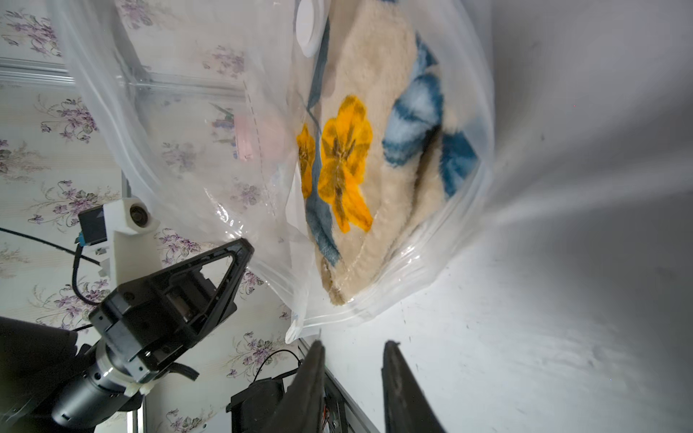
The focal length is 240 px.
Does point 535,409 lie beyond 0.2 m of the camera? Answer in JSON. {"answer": false}
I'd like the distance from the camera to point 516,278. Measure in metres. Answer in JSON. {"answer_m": 0.110}
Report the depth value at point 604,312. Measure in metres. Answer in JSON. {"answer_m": 0.084}
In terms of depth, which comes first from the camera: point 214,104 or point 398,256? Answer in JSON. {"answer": "point 398,256"}
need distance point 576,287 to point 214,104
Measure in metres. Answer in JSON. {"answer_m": 0.906}
